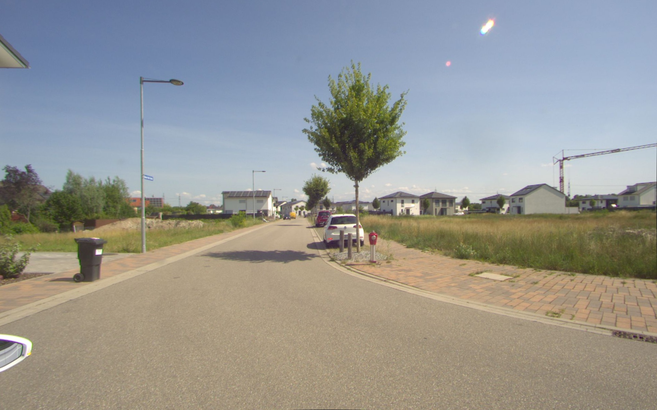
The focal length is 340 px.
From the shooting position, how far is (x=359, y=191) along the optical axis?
489 inches

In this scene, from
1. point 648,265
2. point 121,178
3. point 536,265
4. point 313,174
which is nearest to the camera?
point 648,265

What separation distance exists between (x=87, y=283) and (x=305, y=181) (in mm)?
34134

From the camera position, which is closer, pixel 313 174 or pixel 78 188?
pixel 313 174

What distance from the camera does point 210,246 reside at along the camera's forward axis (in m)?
15.7

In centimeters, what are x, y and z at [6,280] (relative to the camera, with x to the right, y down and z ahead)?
(-703, 146, 732)

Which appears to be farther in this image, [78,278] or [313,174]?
[313,174]

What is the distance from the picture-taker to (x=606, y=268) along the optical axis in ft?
25.2

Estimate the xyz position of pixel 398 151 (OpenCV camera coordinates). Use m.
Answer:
(2.53, -2.09, 12.30)

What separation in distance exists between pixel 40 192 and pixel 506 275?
182 ft

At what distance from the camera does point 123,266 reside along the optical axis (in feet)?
31.2

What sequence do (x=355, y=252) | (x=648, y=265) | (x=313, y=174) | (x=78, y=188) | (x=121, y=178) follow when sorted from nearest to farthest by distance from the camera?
(x=648, y=265), (x=355, y=252), (x=313, y=174), (x=78, y=188), (x=121, y=178)

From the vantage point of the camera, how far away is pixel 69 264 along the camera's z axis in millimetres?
9553

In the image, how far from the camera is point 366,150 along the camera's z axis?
1091cm

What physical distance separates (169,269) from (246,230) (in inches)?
779

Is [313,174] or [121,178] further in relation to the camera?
[121,178]

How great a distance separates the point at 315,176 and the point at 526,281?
34583mm

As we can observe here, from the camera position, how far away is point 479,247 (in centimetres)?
1112

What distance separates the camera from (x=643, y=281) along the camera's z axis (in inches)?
275

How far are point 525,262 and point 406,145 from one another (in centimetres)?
545

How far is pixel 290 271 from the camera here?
9218 millimetres

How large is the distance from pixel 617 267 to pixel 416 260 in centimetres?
483

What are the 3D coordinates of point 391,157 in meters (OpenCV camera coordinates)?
(2.26, -1.87, 12.16)
